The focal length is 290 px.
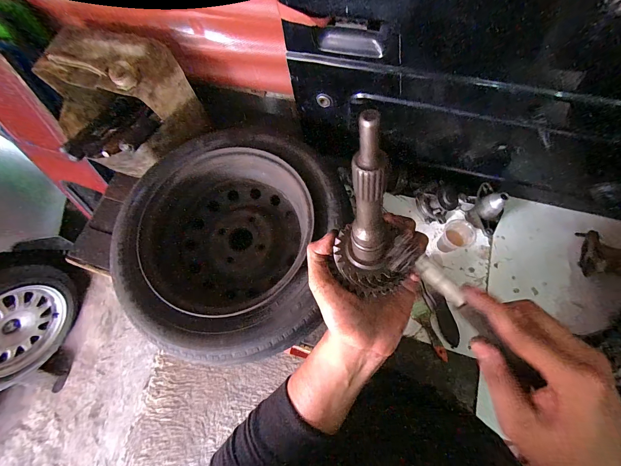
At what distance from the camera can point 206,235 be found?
27.94 inches

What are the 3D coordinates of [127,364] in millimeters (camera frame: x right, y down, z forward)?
(-905, 650, 1426)

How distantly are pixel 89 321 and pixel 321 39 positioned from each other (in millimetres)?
1716

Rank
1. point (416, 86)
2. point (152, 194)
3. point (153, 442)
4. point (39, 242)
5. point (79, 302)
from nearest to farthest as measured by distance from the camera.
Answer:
1. point (416, 86)
2. point (152, 194)
3. point (153, 442)
4. point (39, 242)
5. point (79, 302)

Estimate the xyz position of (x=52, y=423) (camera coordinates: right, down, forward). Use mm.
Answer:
(-1216, 898, 1361)

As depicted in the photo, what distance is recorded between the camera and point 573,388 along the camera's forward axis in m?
0.18

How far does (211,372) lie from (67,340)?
0.84m

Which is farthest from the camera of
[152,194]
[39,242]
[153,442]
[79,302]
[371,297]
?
[79,302]

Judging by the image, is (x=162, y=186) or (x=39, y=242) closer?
(x=162, y=186)

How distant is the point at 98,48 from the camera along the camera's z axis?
683 mm

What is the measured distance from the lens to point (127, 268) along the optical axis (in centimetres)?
60.3

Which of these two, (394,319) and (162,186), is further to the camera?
(162,186)

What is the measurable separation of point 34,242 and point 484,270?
1825mm

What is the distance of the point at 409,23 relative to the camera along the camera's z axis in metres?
0.46

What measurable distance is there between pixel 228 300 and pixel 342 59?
0.55m

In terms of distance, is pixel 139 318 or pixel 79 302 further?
pixel 79 302

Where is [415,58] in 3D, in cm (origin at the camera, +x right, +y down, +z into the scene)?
(18.4, -30.6, 50.6)

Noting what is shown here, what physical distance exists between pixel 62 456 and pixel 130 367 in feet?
1.43

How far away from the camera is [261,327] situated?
1.823ft

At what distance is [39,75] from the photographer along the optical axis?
684 mm

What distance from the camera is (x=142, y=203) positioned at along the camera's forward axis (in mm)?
665

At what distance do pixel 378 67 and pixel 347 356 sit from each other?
51.6 cm

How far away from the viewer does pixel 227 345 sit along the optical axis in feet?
1.78
